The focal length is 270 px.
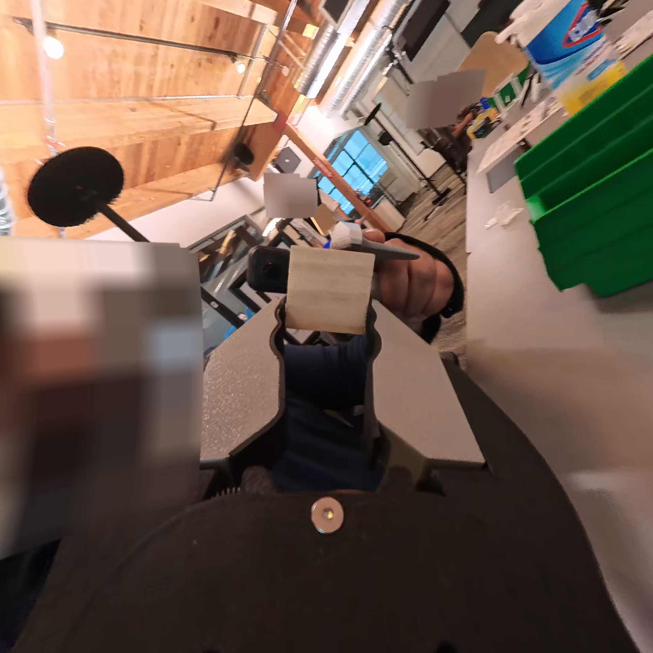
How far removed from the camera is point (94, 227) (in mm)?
3324

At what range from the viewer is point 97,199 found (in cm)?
125.6

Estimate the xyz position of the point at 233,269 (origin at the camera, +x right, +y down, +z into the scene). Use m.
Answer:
(-1.550, -0.940, 4.547)

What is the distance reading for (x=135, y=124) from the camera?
2.762 m

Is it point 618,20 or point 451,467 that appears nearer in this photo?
point 451,467

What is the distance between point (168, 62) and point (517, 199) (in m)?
3.981

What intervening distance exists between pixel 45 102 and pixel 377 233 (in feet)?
9.304

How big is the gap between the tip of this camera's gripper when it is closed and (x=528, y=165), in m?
0.375

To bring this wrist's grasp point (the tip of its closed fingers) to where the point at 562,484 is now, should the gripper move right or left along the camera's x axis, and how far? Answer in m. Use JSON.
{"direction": "right", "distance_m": 0.148}

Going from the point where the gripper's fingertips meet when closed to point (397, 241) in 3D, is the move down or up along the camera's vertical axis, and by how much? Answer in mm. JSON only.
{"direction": "up", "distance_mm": 61}

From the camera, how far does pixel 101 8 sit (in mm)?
2110

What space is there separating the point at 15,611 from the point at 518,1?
7.058m

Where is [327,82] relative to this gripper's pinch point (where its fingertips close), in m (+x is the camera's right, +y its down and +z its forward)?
(0.009, -4.237, 4.614)

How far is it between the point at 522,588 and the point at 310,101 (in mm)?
6438

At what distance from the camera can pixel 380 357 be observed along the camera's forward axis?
93 millimetres

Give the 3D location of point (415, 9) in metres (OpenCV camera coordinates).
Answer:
(0.356, -1.265, 1.092)

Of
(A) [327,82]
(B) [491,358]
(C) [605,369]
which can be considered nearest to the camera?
(C) [605,369]

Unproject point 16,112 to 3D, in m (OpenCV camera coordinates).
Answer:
(-2.363, -1.632, 2.089)

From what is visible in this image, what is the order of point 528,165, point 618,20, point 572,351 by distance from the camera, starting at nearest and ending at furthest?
point 572,351, point 528,165, point 618,20

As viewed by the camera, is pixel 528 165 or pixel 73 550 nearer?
pixel 73 550

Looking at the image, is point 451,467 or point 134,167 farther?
point 134,167

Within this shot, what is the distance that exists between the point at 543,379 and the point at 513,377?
0.085 ft

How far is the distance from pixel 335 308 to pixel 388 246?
6.9 centimetres

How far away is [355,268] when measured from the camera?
12.7cm

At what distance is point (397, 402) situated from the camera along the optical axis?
0.252ft

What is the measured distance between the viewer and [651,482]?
0.144 m

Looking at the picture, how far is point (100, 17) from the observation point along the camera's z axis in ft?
7.045
